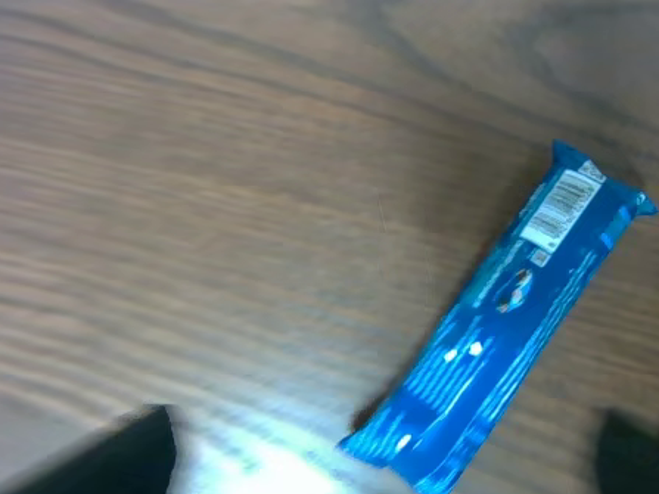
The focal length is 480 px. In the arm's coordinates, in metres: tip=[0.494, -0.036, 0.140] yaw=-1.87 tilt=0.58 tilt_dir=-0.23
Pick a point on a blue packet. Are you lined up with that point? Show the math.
Blue packet: at (422, 437)
Spot straight below the gripper: (392, 365)
Offset right in the image ≈ 0.015 m
Offset up in the image ≈ -0.028 m
Image right, in the arm's axes = (cos(yaw), sin(yaw)) = (cos(-1.87), sin(-1.87)) = (-0.295, -0.956)
Image up, in the arm's axes = (-sin(yaw), cos(yaw)) = (0.956, -0.295)
Move = offset right × image right + offset up × image up = 0.015 × (-0.295, -0.956) + (-0.028) × (0.956, -0.295) = (-0.031, -0.006) m
New position = tip + move = (0.494, -0.036) + (-0.031, -0.006) = (0.463, -0.042) m
Length of the move = √((-0.031)² + (-0.006)²) = 0.032 m
Lined up (within 0.02 m)? 0.032 ≥ 0.02, so no
